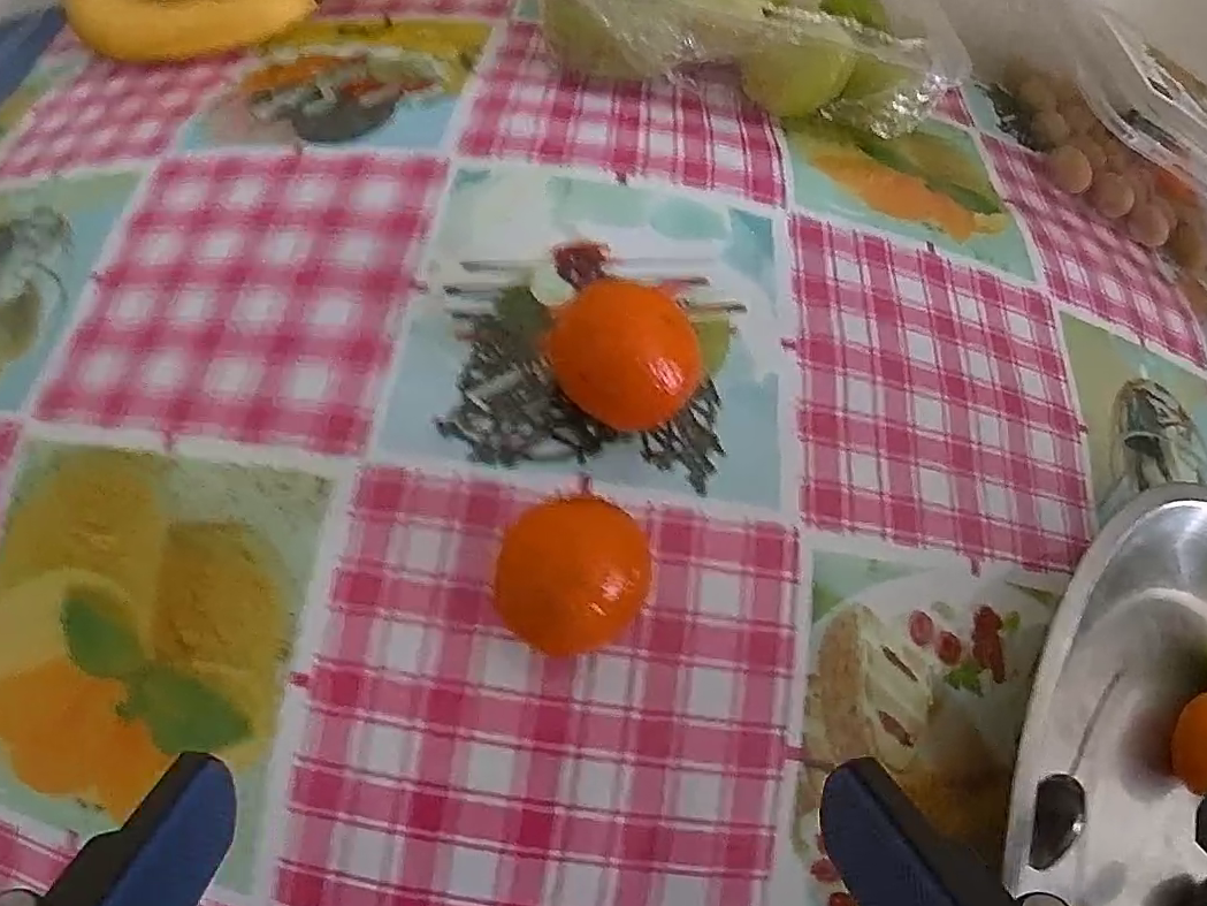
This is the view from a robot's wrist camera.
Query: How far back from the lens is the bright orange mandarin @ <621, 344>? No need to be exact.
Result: around 17 centimeters
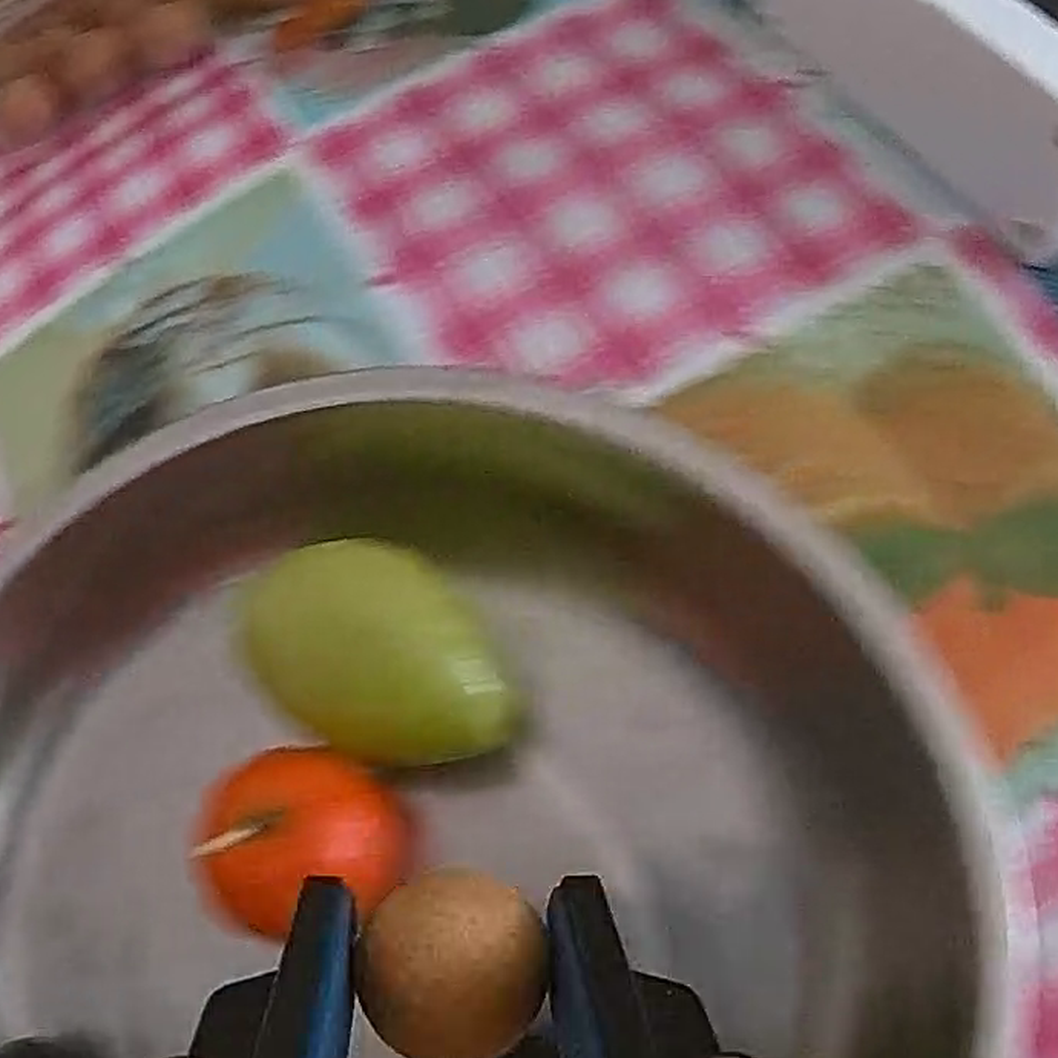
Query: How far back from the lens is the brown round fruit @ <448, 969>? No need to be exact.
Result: around 11 centimeters
